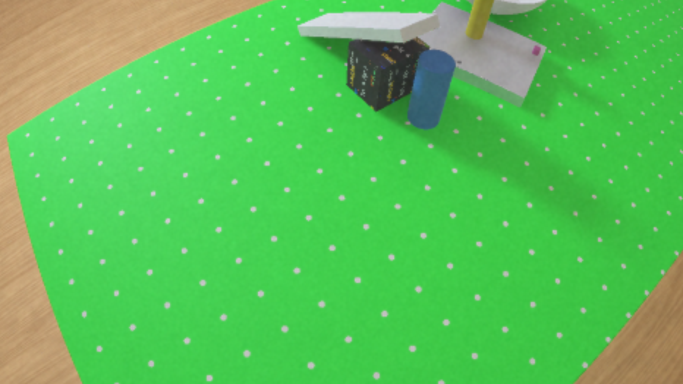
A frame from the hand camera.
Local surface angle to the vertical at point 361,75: 0 deg
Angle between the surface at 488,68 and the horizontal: 0 deg
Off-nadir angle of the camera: 33 deg
